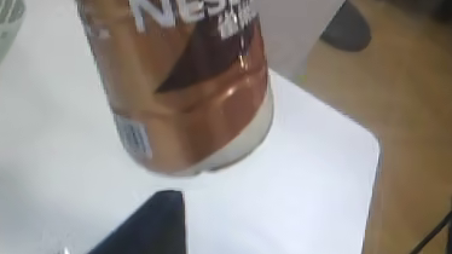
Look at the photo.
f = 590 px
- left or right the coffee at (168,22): left
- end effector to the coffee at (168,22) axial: 84 millimetres
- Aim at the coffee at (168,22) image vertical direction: up
